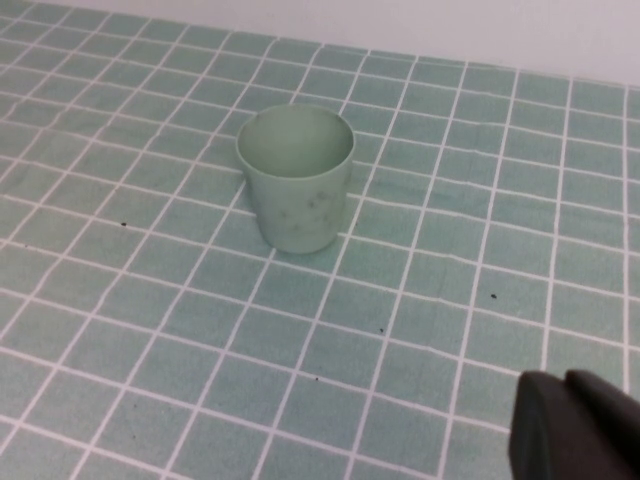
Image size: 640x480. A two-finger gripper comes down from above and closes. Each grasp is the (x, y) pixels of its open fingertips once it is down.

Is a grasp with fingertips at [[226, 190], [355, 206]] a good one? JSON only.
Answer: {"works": true}

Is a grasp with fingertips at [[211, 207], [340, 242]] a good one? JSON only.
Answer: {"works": false, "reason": "slips"}

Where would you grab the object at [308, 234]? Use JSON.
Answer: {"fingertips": [[232, 178], [363, 171]]}

